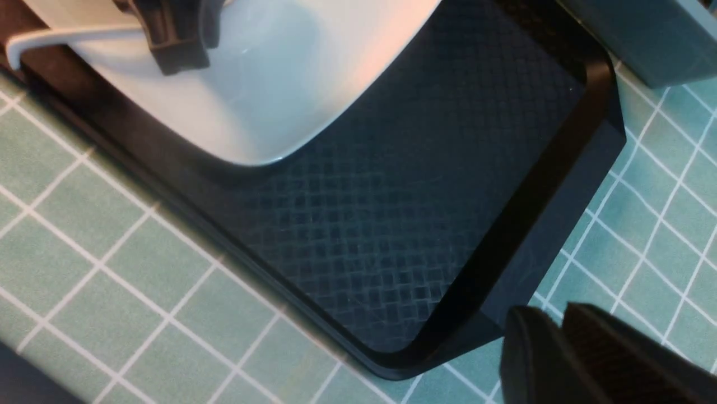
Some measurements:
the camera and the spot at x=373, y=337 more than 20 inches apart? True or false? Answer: false
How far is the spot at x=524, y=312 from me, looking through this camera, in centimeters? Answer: 11.0 centimeters
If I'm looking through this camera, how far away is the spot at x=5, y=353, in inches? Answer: 10.1 inches
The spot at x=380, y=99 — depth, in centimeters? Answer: 34.6 centimeters
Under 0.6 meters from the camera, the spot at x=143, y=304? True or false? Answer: true
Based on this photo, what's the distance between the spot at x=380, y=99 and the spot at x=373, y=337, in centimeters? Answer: 15.7 centimeters
